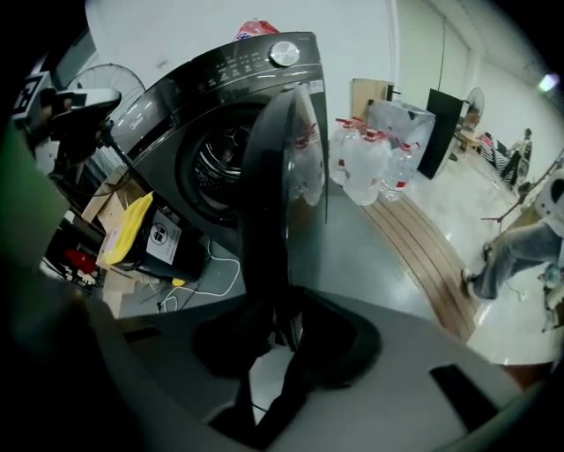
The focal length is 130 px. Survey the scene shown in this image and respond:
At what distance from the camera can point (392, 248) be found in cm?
73.2

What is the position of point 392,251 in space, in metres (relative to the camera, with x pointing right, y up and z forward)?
(0.668, -0.166, 0.720)

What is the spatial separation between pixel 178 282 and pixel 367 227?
1.355 meters

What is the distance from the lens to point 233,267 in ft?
2.657

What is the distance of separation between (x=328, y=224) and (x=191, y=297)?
106.0 cm

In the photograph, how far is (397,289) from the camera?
0.548 m

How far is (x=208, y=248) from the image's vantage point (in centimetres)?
92.6

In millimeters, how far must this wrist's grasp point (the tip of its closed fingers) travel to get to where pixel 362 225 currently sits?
849

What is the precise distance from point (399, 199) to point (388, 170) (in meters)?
0.283

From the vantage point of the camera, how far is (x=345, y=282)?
0.632m

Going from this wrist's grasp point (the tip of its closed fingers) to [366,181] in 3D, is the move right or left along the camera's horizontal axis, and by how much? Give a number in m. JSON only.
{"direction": "right", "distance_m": 0.525}

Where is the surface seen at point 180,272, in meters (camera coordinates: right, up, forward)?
(-0.677, -0.295, 0.677)

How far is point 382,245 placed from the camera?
27.65 inches

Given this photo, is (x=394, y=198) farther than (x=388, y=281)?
Yes

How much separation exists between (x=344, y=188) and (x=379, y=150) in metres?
0.397

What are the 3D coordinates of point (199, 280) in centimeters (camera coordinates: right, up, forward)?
(-62.3, -38.7, 79.8)

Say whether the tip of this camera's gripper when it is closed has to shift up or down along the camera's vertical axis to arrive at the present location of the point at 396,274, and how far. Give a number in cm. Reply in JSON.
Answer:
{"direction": "down", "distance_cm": 22.2}

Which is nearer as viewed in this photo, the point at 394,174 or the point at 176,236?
the point at 176,236

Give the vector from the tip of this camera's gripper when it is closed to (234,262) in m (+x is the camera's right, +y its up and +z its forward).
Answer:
(-0.345, -0.194, 0.721)

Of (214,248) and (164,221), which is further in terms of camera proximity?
(214,248)

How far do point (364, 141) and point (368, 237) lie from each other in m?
0.588

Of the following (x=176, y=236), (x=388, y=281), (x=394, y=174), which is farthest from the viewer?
(x=394, y=174)

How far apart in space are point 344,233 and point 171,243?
1.047 meters

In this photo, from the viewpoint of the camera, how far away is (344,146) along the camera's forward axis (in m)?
0.797

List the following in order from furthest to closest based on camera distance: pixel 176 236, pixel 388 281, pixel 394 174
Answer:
pixel 394 174 → pixel 176 236 → pixel 388 281

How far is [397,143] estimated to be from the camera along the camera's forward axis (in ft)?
2.834

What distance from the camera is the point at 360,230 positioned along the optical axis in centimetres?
78.0
